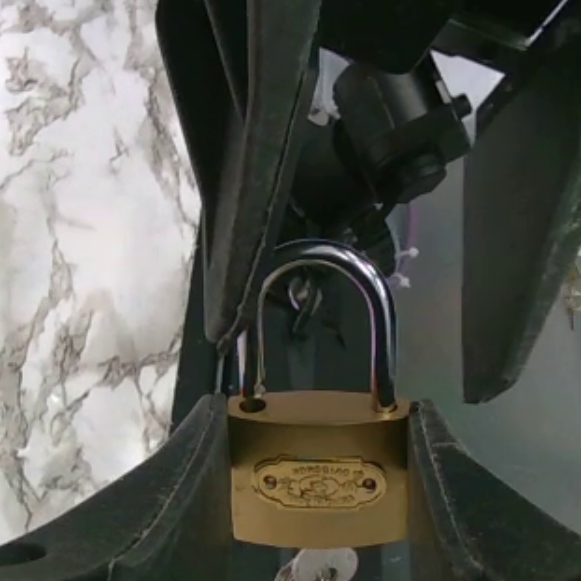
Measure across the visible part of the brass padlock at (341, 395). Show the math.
True size ≈ 3.0 cm
Endpoints: (243, 395), (395, 395)
Size in the image = 395 - 243 = 152 px
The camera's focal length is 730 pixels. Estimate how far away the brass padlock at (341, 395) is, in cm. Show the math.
Depth = focal length * true size / size in the image = 730 * 3.0 / 152 = 14.4 cm
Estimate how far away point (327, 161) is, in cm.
49.8
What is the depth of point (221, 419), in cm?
13.0
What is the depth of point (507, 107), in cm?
15.4
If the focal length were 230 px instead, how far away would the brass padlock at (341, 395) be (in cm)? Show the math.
Depth = focal length * true size / size in the image = 230 * 3.0 / 152 = 4.5 cm
